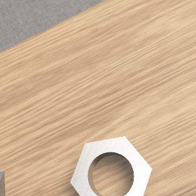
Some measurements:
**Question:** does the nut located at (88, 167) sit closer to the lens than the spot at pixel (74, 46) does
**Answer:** yes

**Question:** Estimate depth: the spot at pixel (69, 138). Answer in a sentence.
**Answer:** It's 19.9 centimeters away.

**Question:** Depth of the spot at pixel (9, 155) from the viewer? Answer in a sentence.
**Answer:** It's roughly 20.0 centimeters from the lens.

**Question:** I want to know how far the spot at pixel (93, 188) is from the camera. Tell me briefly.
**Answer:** Maybe 18.3 centimeters.

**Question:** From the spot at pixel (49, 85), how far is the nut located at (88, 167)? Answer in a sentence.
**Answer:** That's roughly 5.2 centimeters.

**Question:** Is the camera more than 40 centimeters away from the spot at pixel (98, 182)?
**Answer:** no

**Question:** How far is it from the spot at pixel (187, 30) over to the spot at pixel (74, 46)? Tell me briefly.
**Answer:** Around 6.1 centimeters.

